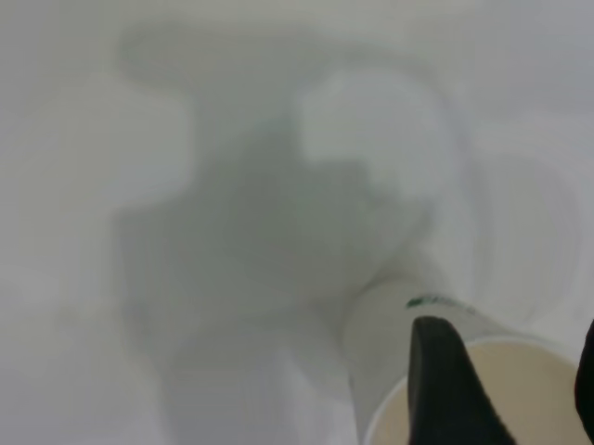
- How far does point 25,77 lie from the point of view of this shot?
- It's 0.267 metres away.
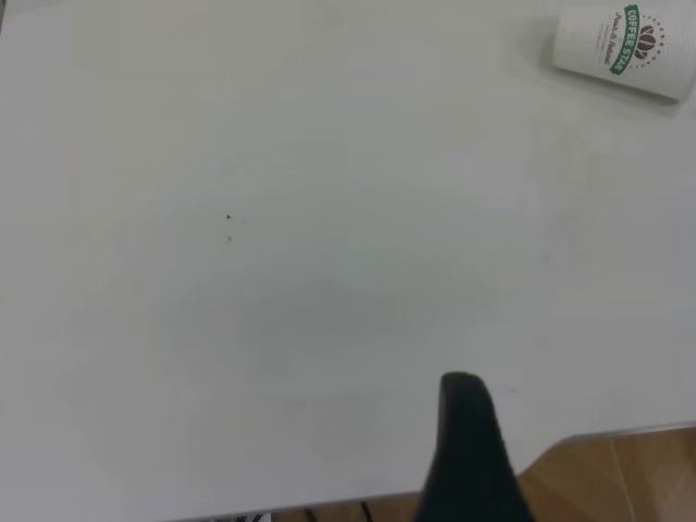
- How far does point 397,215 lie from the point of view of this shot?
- It's 0.547 metres away.
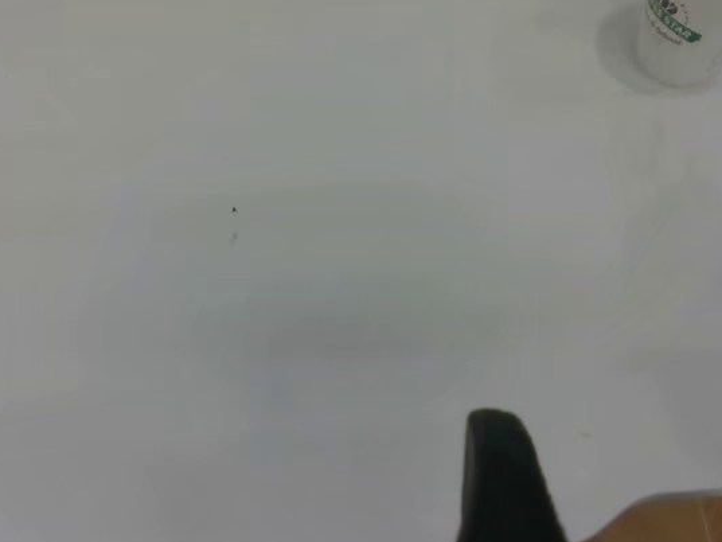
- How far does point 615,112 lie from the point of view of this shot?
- It's 0.582 metres away.
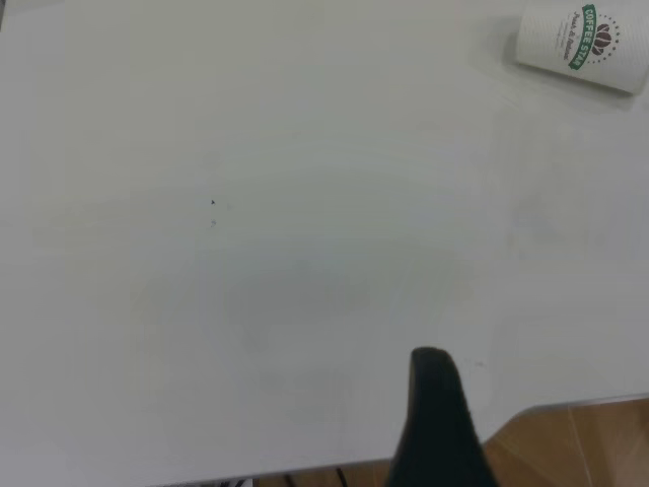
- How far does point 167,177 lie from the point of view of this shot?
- It's 0.559 metres away.
